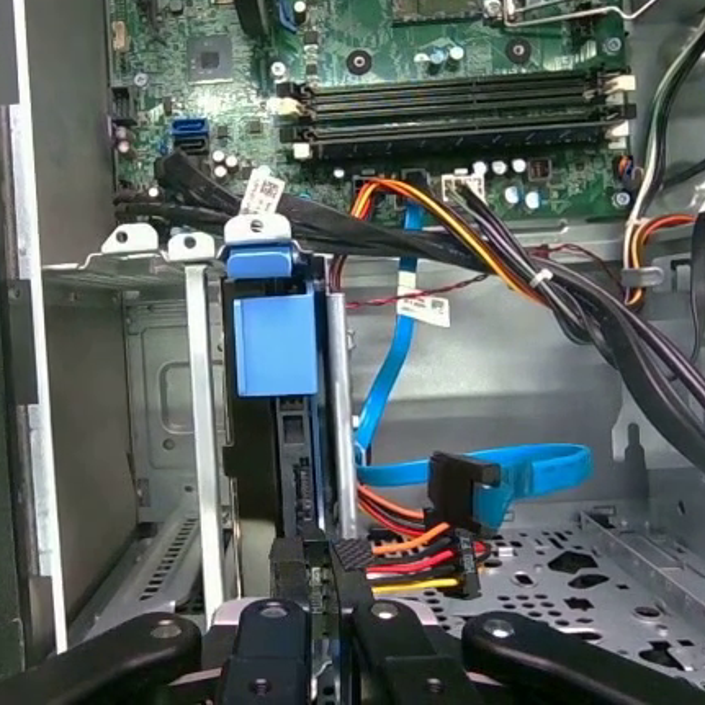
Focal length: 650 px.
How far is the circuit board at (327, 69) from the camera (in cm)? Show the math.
Physical size ≈ 24.0 cm
Edges: (110, 69), (624, 69)
Size in pixels = 624 - 110 = 514 px
Depth = focal length * physical size / size in pixels = 650 * 24.0 / 514 = 30.4 cm
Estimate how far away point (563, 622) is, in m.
0.227
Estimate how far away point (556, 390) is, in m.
0.322
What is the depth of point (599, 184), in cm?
30.4
